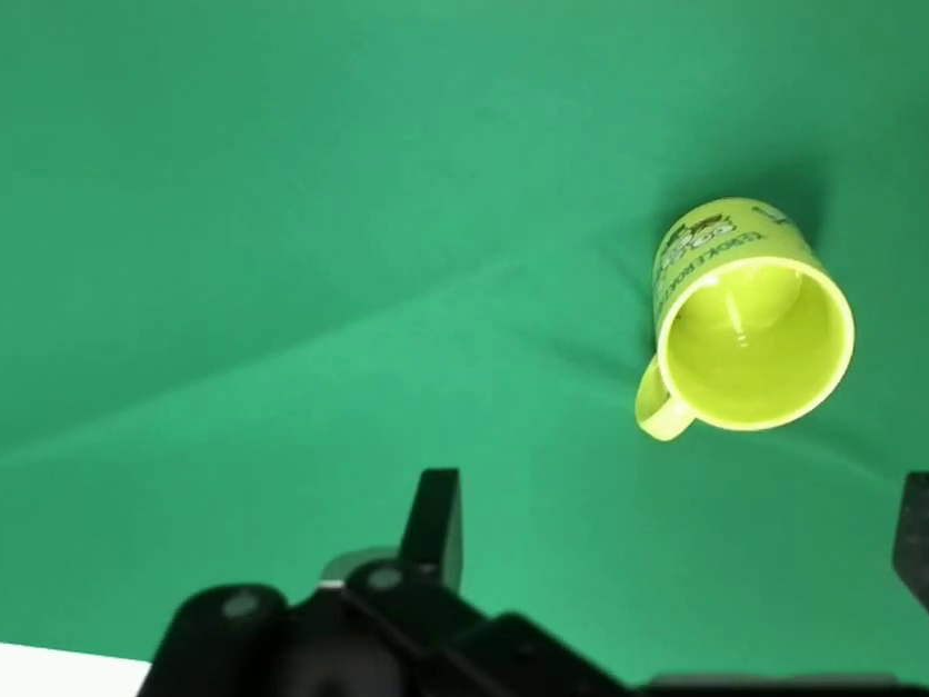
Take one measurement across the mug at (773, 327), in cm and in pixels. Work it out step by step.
Actual size: about 8.8 cm
Opposite edges: (653, 312), (854, 338)
Size in pixels = sqrt((854 - 653)^2 + (338 - 312)^2) = 203 px
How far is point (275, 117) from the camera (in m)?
0.427
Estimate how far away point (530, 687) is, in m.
0.086
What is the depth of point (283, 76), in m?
0.417
